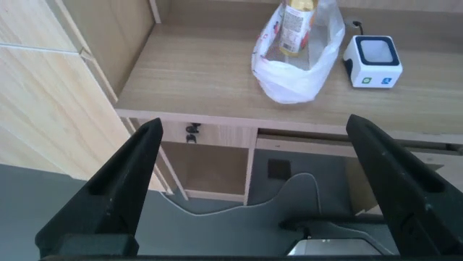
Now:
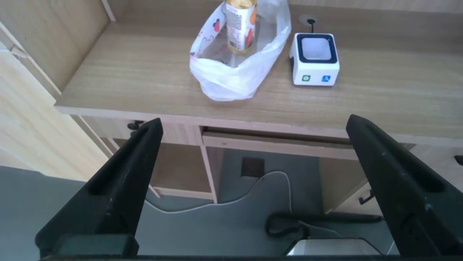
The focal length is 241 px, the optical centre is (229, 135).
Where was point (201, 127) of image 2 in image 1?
[258, 130]
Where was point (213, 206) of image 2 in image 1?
[242, 209]
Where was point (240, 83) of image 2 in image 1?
[307, 86]
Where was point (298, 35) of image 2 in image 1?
[356, 37]
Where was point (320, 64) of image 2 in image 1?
[382, 67]
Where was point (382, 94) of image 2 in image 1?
[442, 96]
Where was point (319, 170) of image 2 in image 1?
[346, 172]
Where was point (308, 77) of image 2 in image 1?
[369, 79]
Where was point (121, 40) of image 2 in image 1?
[169, 42]
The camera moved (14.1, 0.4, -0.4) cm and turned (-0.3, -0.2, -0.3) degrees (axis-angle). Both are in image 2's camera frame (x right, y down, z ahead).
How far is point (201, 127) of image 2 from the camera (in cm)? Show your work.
In image 1: (258, 130)
Lens distortion: small
With the camera's turn undone = (258, 130) rotated by (0.3, 0.2, 0.3) degrees = (259, 129)
Disparity in x = 259 - 201 = 58 px
Pixels from centre = 259 - 229 = 30 px
Depth = (focal length * move right - pixels from centre * move ahead) / disparity = (241 * 14.1 - 30 * (-0.4)) / 58 = (3398.1 - (-12)) / 58 = 3410.1 / 58 = 58.8 cm
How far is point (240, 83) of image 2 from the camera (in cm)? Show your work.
In image 1: (307, 86)
Lens distortion: small
With the camera's turn undone = (307, 86) rotated by (0.3, 0.2, 0.3) degrees = (308, 85)
Disparity in x = 308 - 240 = 68 px
Pixels from centre = 308 - 229 = 79 px
Depth = (focal length * move right - pixels from centre * move ahead) / disparity = (241 * 14.1 - 79 * (-0.4)) / 68 = (3398.1 - (-31.6)) / 68 = 3429.7 / 68 = 50.4 cm
